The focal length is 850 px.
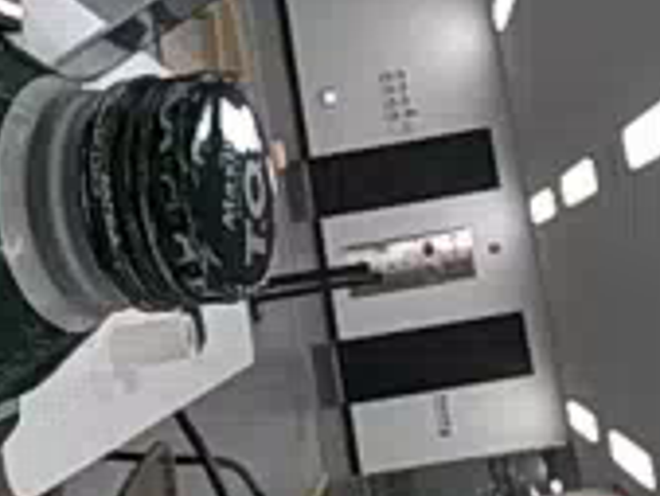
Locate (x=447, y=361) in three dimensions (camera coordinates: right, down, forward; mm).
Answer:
(1393, 1327, 10031)

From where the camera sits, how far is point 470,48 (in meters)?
9.544

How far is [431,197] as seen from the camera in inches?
384.26

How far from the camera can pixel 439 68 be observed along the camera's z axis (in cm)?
958.1

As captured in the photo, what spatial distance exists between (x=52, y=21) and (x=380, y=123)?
8706mm

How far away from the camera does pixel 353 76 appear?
9.623 metres

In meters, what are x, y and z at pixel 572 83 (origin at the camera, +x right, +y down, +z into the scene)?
(2.091, -1.417, 7.145)

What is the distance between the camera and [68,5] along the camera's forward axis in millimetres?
1147

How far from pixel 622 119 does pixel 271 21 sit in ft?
16.139

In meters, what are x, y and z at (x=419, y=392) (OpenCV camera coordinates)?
(1.075, 1.699, 10.093)

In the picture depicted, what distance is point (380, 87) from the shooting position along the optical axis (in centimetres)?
962.8

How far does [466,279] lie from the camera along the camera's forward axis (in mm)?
9885

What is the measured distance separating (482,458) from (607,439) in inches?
94.51

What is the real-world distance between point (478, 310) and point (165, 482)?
8.140 m

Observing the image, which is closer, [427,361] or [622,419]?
[622,419]

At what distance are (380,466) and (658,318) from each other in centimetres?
524.6

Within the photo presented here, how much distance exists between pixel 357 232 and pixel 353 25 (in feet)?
7.786

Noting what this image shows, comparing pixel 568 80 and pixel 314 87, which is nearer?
pixel 568 80

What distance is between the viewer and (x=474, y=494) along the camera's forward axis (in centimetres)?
1021.9

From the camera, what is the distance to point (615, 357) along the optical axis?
281.75 inches
